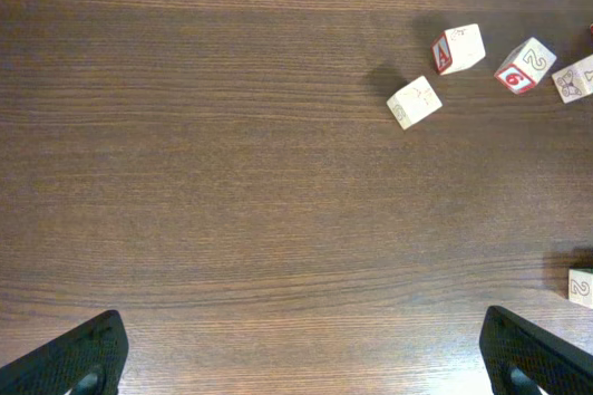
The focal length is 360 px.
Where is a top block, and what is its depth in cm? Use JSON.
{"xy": [457, 48], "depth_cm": 30.9}
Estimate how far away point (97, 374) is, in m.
0.083
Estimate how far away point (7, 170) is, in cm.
31.3
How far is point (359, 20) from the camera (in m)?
0.337
